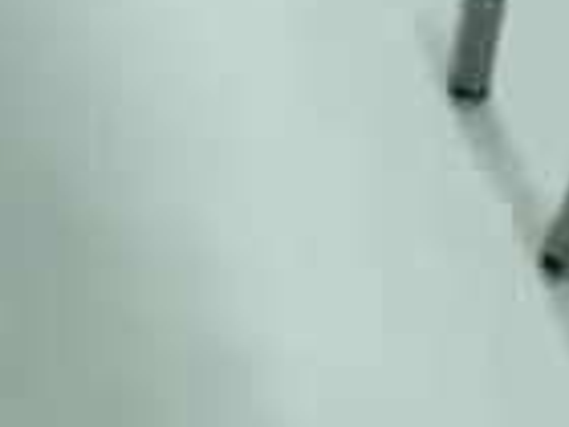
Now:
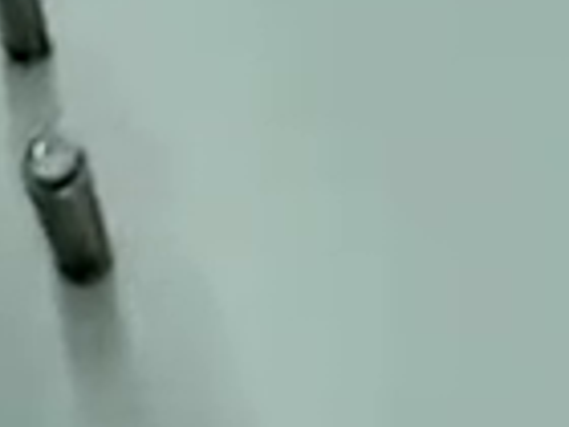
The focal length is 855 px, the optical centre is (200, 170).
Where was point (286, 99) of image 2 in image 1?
out of view
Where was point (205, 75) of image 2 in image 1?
out of view
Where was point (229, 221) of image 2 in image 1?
out of view
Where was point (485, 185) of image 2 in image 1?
out of view
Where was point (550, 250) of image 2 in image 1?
out of view
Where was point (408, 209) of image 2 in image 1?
out of view
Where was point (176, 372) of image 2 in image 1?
out of view
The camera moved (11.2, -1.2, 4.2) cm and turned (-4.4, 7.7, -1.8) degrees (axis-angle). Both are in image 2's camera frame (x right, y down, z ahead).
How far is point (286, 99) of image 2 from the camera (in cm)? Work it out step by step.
In image 1: out of view, so can't triangulate
Estimated depth ≈ 25.9 cm
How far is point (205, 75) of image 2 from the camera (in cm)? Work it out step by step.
In image 1: out of view, so can't triangulate
Estimated depth ≈ 26.4 cm
